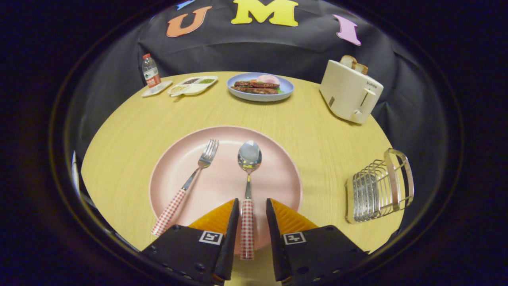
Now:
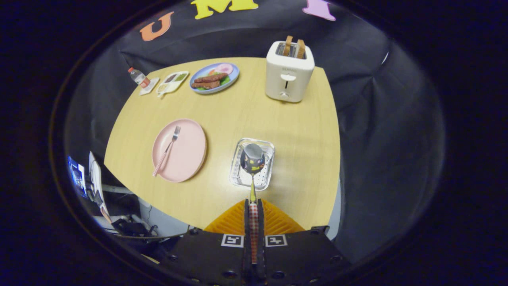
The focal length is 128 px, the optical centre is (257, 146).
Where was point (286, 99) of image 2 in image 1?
[353, 120]
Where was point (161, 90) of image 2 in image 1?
[177, 91]
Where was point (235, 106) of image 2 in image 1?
[307, 122]
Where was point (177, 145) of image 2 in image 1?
[216, 176]
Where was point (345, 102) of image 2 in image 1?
hidden
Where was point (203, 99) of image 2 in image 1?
[251, 108]
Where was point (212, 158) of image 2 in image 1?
[303, 201]
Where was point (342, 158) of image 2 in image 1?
hidden
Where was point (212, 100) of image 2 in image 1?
[269, 110]
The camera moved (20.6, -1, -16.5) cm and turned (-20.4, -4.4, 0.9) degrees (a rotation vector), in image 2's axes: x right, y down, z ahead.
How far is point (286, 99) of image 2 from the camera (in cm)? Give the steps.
Same point in image 1: (353, 120)
Lens distortion: too large to triangulate
Depth by eye ≈ 37.2 cm
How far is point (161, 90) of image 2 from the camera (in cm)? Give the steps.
Same point in image 1: (177, 91)
Lens distortion: too large to triangulate
Depth by eye ≈ 42.0 cm
